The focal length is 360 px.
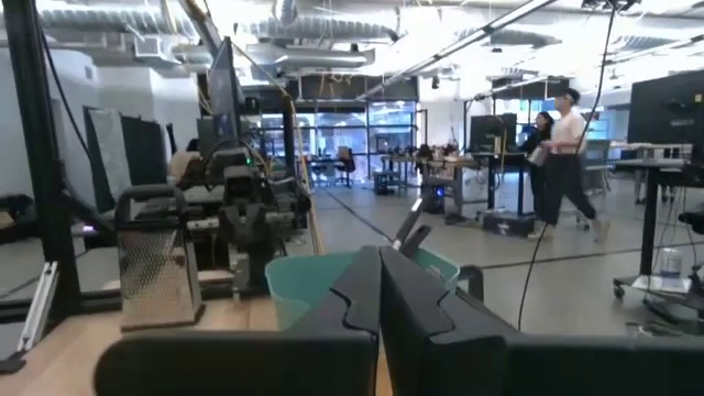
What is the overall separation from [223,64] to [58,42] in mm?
4362

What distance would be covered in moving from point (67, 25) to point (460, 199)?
493.6cm

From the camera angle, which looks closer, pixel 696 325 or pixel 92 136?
pixel 696 325

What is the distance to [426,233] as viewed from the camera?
64.3 cm

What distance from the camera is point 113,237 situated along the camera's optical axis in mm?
676

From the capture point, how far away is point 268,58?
488.3cm

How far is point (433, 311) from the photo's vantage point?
0.217ft

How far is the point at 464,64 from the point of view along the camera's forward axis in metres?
5.516

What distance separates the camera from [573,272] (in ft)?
9.646

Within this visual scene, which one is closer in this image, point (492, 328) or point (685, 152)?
point (492, 328)

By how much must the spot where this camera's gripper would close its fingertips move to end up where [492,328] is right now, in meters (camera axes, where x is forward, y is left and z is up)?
(-0.048, -0.014, -0.003)

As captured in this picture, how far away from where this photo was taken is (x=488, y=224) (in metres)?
4.240

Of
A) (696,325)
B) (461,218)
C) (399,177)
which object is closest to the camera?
(696,325)

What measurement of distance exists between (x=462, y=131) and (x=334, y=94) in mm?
2138

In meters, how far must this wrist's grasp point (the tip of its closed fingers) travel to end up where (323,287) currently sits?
0.523

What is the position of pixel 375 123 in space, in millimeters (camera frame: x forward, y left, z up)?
(5728, -426, 1227)

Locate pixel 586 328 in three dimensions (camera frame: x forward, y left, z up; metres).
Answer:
(2.095, -1.412, -0.761)

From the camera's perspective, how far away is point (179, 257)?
24.03 inches

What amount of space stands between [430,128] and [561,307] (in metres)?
3.876

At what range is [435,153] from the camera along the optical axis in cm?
545.4

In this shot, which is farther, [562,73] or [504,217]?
[562,73]

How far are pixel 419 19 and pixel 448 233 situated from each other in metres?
2.589

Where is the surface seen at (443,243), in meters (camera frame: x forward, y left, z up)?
(3.823, -1.016, -0.466)

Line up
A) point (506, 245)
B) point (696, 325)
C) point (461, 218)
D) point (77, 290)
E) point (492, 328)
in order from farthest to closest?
1. point (461, 218)
2. point (506, 245)
3. point (696, 325)
4. point (77, 290)
5. point (492, 328)

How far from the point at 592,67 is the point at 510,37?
1579 mm

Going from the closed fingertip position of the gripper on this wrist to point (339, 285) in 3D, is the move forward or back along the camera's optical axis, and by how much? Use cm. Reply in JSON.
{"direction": "back", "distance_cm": 3.3}

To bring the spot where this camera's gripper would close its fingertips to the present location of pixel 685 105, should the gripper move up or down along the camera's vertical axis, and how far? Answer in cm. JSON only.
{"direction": "up", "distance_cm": 56.2}
